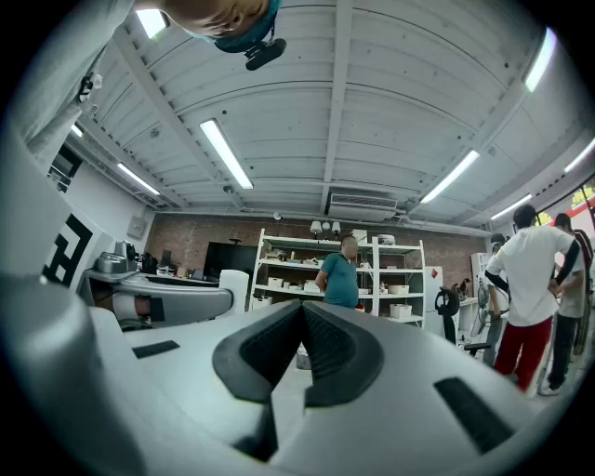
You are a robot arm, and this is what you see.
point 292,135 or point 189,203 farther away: Point 189,203.
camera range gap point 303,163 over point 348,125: 0.67 meters.
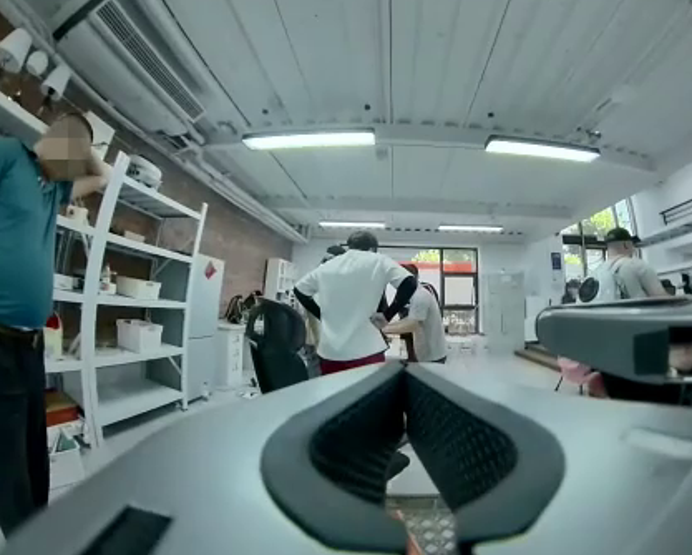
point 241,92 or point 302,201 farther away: Point 302,201.
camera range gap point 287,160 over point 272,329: 2.25 meters.
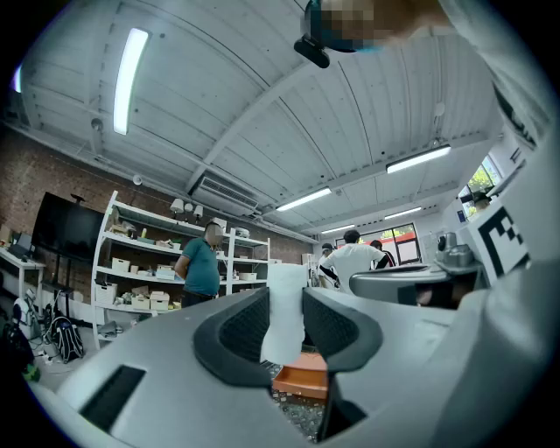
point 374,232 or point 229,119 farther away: Point 374,232.
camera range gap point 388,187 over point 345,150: 0.81 meters.
